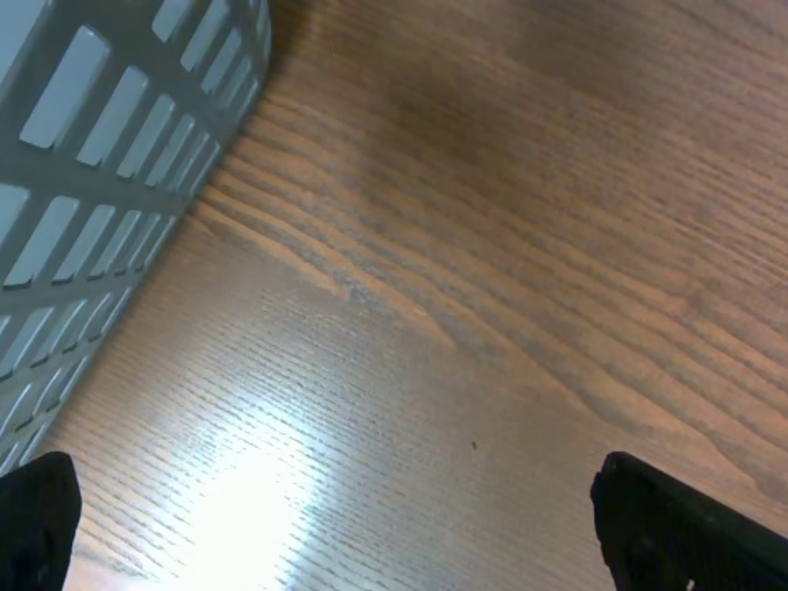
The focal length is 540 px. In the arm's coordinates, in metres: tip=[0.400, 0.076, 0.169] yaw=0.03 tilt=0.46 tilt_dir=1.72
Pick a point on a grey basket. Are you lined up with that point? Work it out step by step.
Grey basket: at (22, 122)
Where the gripper would land: (349, 361)
Offset right in the image: about -0.061 m
Offset up in the image: about 0.068 m
Image right, in the arm's axes = (cos(yaw), sin(yaw)) = (cos(0.03), sin(0.03)) = (1.000, 0.030)
Image up, in the arm's axes = (-sin(yaw), cos(yaw)) = (-0.030, 1.000)
Move = offset right * image right + offset up * image up = -0.061 * (1.000, 0.030) + 0.068 * (-0.030, 1.000) = (-0.063, 0.066) m
Target = tip + move = (0.400, 0.076) + (-0.063, 0.066) = (0.337, 0.142) m
Distance to move = sqrt((-0.063)^2 + 0.066^2) = 0.091 m
Lined up (within 0.02 m)? 0.091 >= 0.02, so no
